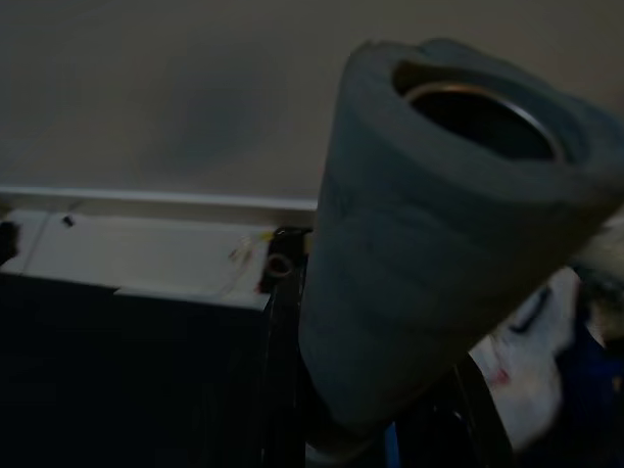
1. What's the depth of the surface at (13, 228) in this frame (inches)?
33.5 inches
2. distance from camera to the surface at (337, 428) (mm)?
70 millimeters
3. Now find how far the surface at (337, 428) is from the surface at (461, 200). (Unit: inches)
1.8 inches
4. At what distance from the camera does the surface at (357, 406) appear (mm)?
64 millimeters
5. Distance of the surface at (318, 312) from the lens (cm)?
5.8 centimeters
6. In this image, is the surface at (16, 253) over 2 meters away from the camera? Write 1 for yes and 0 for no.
0
